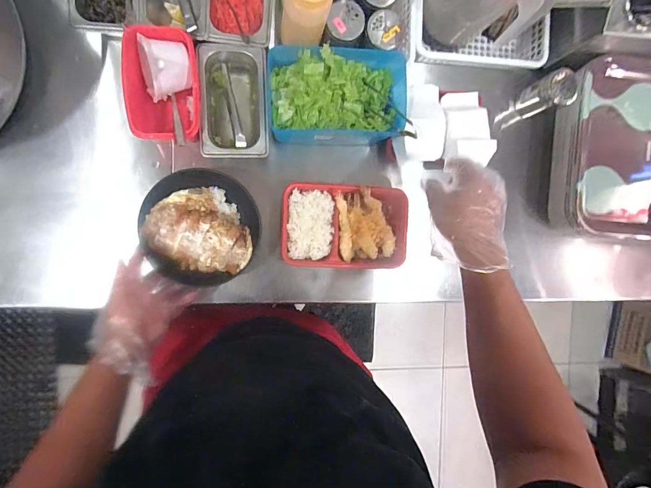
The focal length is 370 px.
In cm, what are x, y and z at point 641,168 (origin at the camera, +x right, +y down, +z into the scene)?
(59.9, -14.3, 71.7)

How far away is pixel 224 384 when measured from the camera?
2.031 feet

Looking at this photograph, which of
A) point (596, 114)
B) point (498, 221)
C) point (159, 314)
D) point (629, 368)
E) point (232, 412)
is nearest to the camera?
point (498, 221)

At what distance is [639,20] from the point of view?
62.2 cm

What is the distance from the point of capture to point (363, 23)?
1.971 feet

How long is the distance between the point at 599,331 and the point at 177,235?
81.69 inches

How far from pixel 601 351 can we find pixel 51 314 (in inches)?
99.22

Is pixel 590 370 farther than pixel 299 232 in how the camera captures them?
Yes

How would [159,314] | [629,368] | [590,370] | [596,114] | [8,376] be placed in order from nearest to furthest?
[159,314] → [596,114] → [8,376] → [629,368] → [590,370]

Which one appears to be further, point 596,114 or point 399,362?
point 399,362

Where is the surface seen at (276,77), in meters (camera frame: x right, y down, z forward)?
(-0.076, -0.256, 0.571)

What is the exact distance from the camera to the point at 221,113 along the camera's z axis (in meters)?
0.608

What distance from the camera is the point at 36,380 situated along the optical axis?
145.7 cm

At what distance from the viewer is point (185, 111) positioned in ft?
1.961

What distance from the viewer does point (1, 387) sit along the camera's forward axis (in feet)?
4.642

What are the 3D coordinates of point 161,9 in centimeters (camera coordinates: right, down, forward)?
(-26.4, -37.7, 59.5)

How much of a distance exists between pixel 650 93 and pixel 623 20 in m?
0.166

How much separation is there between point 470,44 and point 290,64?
1.199 feet

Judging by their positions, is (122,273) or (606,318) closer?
(122,273)

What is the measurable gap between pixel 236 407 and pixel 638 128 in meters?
0.897

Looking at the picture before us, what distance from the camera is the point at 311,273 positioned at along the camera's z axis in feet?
2.237

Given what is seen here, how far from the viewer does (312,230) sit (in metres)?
0.626

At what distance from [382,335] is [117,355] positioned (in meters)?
1.237
